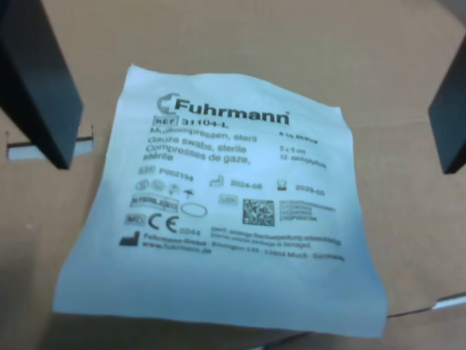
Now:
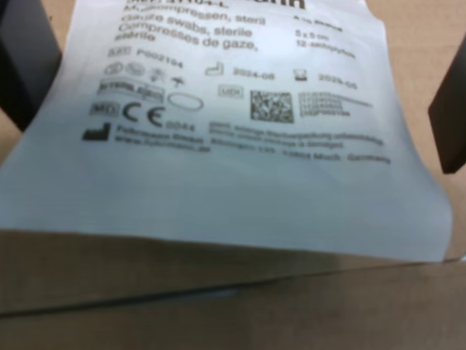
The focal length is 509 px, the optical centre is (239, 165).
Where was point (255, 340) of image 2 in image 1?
out of view
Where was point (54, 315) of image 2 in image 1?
out of view
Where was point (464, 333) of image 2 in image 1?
out of view
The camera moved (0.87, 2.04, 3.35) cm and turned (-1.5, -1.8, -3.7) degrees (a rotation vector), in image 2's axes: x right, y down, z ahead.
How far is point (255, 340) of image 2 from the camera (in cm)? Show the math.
Same point in image 1: out of view, so can't triangulate
Estimated depth ≈ 9.8 cm
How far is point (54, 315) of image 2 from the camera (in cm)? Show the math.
Same point in image 1: out of view, so can't triangulate
Estimated depth ≈ 9.5 cm
